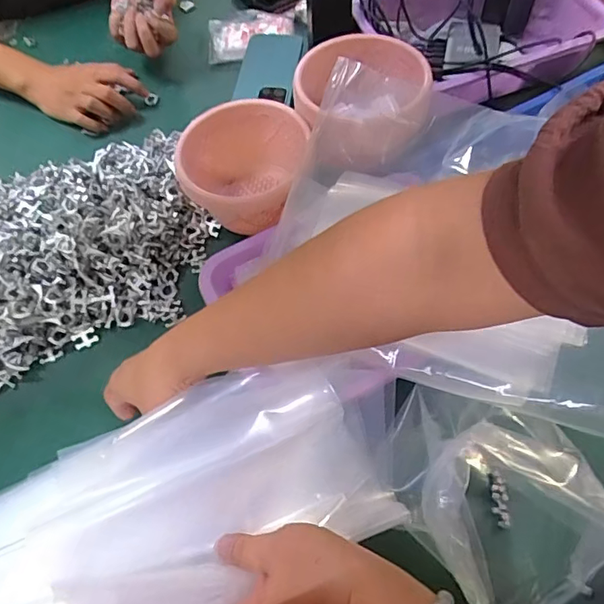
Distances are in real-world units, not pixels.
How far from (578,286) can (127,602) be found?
298 millimetres

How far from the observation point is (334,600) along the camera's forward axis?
0.300 meters

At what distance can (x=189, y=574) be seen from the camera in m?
0.326

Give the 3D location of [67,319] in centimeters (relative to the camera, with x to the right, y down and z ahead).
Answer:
(-25.3, 1.9, 54.0)

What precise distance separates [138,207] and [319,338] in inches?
13.12

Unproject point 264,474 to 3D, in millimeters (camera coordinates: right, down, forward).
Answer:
(-28, 130, 378)

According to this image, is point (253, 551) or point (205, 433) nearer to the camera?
point (253, 551)

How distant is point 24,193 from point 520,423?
0.559m

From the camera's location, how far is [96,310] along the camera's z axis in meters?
0.542

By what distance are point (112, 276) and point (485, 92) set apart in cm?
52.4

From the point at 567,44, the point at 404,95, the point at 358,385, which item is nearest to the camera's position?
the point at 358,385

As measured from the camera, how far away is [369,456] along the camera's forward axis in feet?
1.362

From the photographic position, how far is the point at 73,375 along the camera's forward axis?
53.1cm

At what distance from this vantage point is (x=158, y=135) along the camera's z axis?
2.063 feet

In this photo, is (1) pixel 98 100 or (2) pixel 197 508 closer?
(2) pixel 197 508

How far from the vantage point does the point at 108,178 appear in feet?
1.903

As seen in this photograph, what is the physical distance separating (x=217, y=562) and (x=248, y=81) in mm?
654

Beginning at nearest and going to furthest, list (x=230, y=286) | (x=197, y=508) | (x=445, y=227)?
(x=445, y=227) < (x=197, y=508) < (x=230, y=286)

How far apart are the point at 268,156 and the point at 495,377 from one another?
0.384 metres

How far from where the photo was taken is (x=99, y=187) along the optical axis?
57.7cm

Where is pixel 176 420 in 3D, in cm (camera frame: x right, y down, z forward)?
(-9.4, 8.9, 37.7)

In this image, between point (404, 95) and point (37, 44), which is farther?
point (37, 44)

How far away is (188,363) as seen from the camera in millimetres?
382
